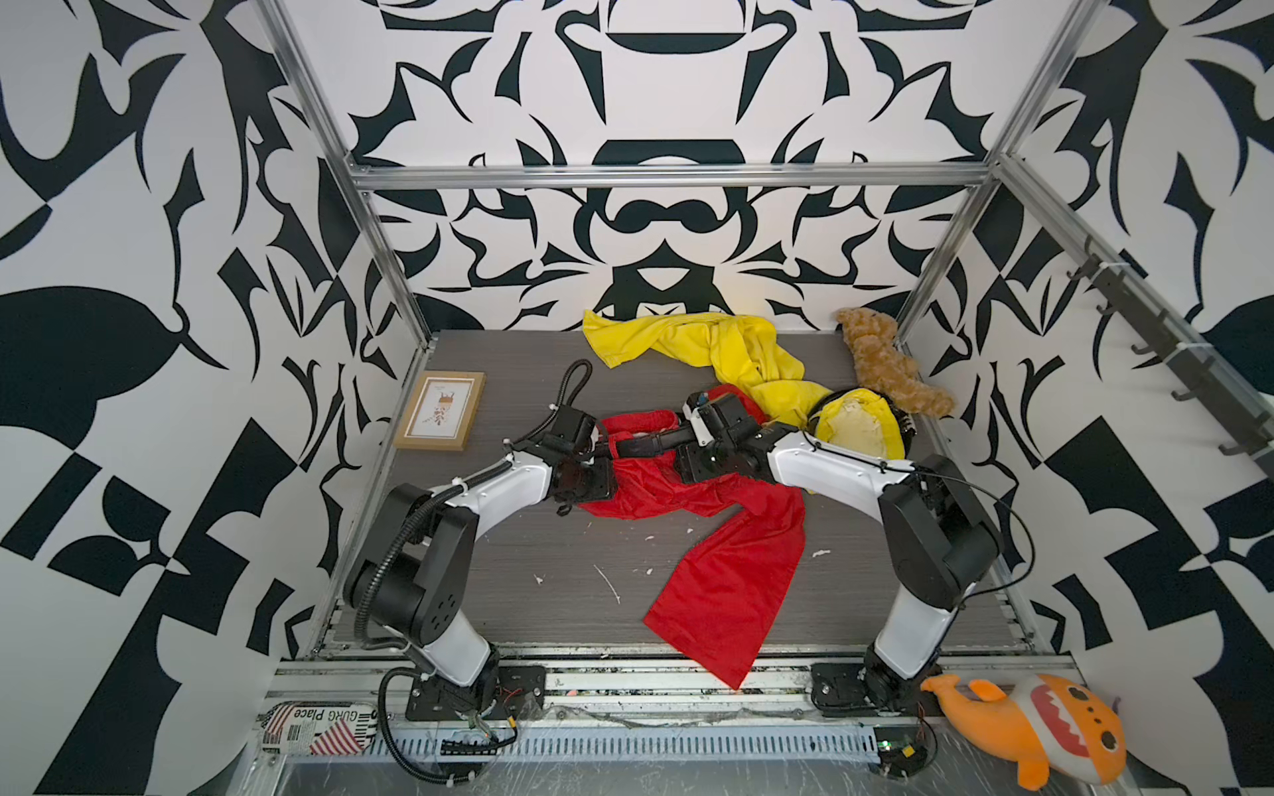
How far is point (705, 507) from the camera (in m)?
0.911
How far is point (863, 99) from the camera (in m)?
0.852
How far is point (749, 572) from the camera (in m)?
0.861
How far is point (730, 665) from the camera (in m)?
0.775
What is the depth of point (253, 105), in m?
0.763
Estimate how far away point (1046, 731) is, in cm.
65.6
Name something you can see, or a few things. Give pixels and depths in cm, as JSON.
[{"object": "brown teddy bear", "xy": [881, 363], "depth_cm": 106.9}, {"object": "orange shark plush toy", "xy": [1049, 725], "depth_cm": 66.1}, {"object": "white cable duct strip", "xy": [519, 742], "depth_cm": 71.5}, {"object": "red white printed box", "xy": [290, 729], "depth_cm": 69.7}, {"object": "small green circuit board", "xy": [902, 751], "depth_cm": 71.9}, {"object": "wooden framed picture", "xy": [440, 412], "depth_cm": 106.6}]
